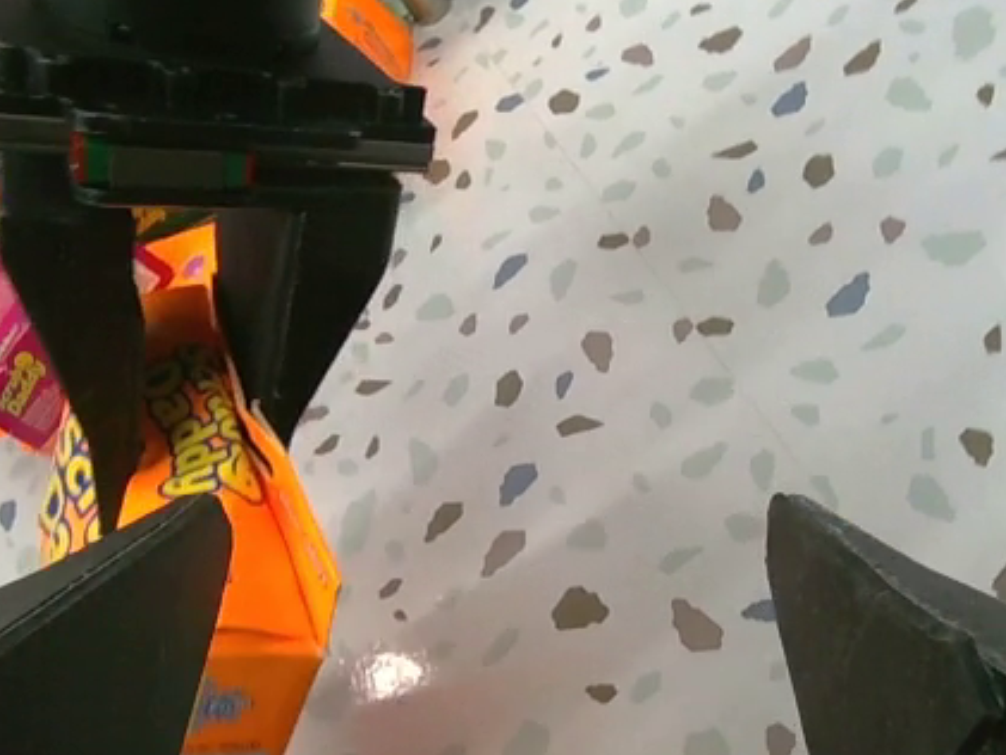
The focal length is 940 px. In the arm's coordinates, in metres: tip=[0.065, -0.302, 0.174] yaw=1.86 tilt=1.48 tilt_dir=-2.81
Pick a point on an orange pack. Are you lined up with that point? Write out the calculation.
Orange pack: at (211, 443)
Going straight down, the gripper lands at: (740, 745)
Offset right in the image: about -0.067 m
Offset up in the image: about 0.034 m
Image right, in the arm's axes = (cos(yaw), sin(yaw)) = (cos(1.86), sin(1.86)) = (-0.285, 0.958)
Image up, in the arm's axes = (-sin(yaw), cos(yaw)) = (-0.958, -0.285)
Move = offset right * image right + offset up * image up = -0.067 * (-0.285, 0.958) + 0.034 * (-0.958, -0.285) = (-0.013, -0.074) m
New position = tip + move = (0.065, -0.302) + (-0.013, -0.074) = (0.052, -0.376) m
Distance to move = sqrt((-0.013)^2 + (-0.074)^2) = 0.075 m
Lined up (within 0.02 m)? 0.075 >= 0.02, so no
